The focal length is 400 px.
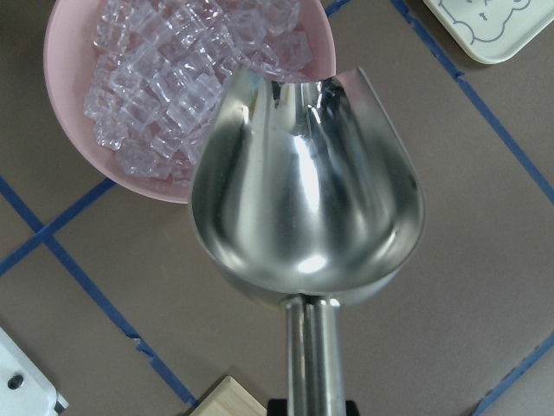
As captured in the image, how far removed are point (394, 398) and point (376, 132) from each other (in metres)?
0.312

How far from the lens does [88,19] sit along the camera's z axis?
0.298 meters

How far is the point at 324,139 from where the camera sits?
171mm

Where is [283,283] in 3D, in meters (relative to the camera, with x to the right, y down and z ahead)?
(0.002, 0.028, 0.147)

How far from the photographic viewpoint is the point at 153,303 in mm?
365

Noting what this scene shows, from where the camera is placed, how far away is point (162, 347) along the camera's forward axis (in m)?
0.365

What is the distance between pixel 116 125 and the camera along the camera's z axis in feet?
1.008

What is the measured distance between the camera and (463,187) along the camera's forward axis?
1.302 feet

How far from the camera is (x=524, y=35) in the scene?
1.320 feet

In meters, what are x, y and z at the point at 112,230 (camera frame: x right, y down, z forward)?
(-0.150, 0.021, 0.363)

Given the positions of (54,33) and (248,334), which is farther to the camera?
(248,334)

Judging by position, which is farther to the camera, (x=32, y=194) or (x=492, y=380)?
(x=492, y=380)

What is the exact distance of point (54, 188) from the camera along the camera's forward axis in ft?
1.177

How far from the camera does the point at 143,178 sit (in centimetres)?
30.1

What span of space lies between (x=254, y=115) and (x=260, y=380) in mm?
285

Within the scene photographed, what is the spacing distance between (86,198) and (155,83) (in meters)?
0.127

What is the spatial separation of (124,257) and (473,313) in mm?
339

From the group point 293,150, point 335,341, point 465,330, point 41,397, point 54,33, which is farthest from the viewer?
point 465,330

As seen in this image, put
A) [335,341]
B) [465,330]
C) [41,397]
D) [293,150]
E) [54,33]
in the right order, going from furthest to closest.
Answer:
[465,330]
[41,397]
[54,33]
[293,150]
[335,341]

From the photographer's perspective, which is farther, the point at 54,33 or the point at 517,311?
the point at 517,311

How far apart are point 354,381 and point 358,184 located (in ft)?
0.928

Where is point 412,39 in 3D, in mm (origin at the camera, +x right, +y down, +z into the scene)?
(133, -165, 396)

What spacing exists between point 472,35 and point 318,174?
0.331 meters
